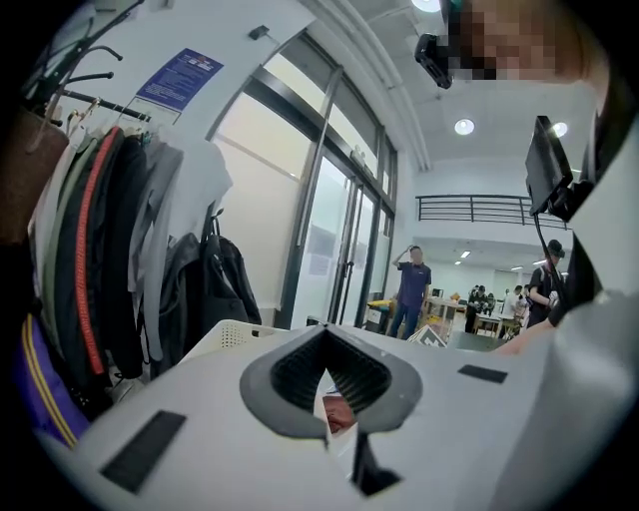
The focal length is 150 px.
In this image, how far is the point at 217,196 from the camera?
52.1cm

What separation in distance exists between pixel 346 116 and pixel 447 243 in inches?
159.89

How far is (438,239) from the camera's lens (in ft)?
11.668

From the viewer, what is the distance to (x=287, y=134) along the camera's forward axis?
122.6 cm

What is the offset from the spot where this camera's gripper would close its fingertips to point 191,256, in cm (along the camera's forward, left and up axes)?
(30.5, 44.6, 3.9)

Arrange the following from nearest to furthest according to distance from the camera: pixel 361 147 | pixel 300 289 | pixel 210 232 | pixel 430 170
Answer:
pixel 210 232 → pixel 300 289 → pixel 361 147 → pixel 430 170

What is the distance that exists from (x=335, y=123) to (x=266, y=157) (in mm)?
1299

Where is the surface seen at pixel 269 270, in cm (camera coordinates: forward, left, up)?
(123.6, 44.5, -15.6)

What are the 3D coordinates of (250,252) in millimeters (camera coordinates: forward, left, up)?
(1103, 552, 5)

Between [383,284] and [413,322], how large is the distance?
56.58 inches

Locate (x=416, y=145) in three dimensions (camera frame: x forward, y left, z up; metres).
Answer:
(3.164, -2.578, 2.914)

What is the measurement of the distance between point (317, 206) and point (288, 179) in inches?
16.17

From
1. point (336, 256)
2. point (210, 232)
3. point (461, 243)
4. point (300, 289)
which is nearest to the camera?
point (210, 232)

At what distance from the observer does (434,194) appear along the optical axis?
3.627 meters

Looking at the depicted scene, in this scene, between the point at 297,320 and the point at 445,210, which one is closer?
the point at 297,320

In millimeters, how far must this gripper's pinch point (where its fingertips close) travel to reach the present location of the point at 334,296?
1852

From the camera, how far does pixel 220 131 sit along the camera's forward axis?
31.58 inches

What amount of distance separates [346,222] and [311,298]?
107.4 cm

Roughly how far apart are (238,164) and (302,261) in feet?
3.330

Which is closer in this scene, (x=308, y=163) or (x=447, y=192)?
(x=308, y=163)

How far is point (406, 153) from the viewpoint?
10.882ft

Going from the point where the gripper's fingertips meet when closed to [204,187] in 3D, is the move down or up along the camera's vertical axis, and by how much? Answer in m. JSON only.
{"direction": "up", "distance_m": 0.305}

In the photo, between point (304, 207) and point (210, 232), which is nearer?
point (210, 232)

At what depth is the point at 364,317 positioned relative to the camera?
2.580 metres

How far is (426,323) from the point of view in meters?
1.747

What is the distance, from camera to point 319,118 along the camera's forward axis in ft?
4.372

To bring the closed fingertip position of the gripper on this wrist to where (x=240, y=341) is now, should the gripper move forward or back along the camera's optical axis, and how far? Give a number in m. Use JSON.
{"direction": "forward", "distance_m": 0.257}
